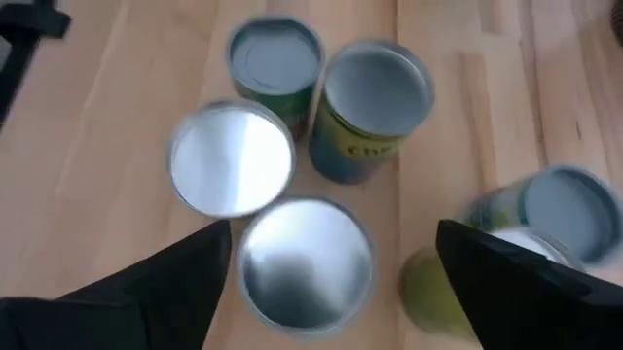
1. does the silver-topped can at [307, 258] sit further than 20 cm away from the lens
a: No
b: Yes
a
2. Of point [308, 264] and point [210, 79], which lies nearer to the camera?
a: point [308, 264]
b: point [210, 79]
a
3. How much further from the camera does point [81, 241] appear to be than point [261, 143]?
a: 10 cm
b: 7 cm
b
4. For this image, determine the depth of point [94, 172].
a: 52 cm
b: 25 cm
b
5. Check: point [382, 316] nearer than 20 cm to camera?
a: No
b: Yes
a
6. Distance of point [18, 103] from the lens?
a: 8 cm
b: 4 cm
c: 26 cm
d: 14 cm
c
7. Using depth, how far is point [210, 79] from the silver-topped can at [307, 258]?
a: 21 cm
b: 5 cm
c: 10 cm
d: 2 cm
a
